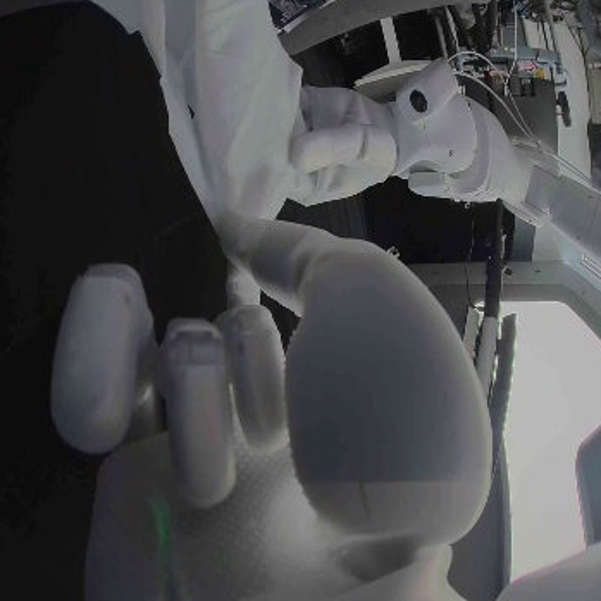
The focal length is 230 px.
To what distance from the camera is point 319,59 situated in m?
1.497

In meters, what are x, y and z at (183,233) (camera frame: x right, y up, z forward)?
(-0.344, 0.160, 0.616)

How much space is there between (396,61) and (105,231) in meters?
1.597

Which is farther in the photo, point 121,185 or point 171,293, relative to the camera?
point 171,293

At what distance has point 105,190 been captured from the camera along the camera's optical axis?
398 mm

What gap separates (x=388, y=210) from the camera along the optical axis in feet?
8.931

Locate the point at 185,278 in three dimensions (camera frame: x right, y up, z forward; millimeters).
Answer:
(-341, 53, 629)

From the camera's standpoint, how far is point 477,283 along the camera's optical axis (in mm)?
2189

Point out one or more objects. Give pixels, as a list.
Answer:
- white sheet face mask (207, 42)

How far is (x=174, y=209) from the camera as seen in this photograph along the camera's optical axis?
582mm

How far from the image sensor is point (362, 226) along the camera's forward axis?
8.450 feet

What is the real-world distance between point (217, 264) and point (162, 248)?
0.212 m

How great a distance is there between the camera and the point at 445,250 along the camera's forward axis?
262.2 centimetres

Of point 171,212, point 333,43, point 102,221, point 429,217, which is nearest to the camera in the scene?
point 102,221

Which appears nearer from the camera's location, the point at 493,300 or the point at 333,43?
the point at 493,300

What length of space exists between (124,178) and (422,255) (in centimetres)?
312.8

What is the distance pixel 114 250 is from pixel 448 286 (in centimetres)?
285.1

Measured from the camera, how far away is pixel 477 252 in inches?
93.29
